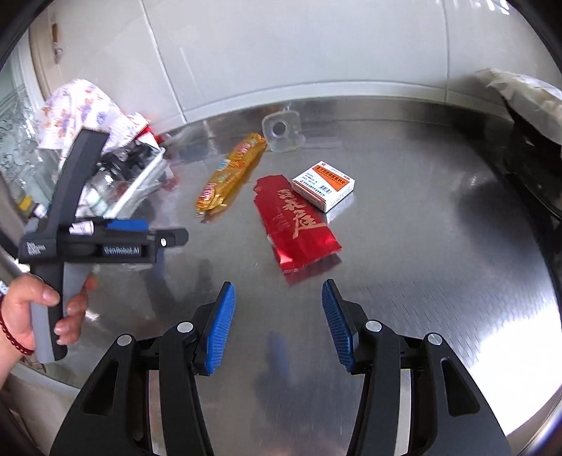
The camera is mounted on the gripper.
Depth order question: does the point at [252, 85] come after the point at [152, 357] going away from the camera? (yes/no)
Yes.
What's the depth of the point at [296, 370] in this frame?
~12.8 centimeters.
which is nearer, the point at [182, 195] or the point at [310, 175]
The point at [310, 175].
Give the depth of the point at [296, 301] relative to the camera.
~16.5 centimeters.
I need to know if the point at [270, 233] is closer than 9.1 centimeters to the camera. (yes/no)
No.
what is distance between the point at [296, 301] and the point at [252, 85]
~39.5 centimeters.
